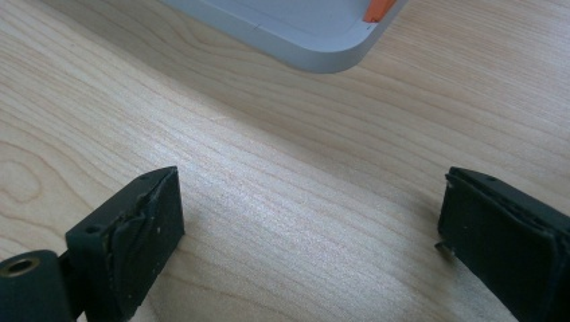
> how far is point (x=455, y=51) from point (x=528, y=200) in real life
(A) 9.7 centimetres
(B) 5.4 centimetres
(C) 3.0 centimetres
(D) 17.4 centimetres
A
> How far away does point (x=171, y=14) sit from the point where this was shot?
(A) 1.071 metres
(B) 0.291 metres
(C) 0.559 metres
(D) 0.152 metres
D
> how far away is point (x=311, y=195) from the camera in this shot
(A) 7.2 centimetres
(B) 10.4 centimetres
B
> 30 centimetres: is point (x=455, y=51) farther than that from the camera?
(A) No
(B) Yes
A
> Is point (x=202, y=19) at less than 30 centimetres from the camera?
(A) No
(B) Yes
B
